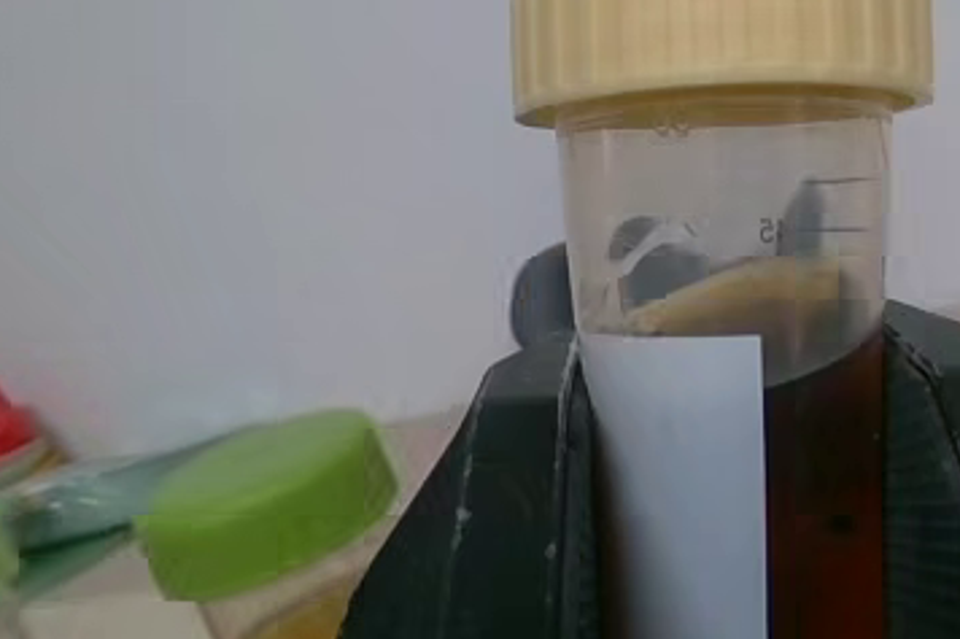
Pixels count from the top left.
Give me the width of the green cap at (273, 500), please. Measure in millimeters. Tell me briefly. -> The estimated width of the green cap at (273, 500) is 34 mm.
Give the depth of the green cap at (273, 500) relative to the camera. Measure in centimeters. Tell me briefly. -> The green cap at (273, 500) lies at roughly 14.3 cm from the camera.
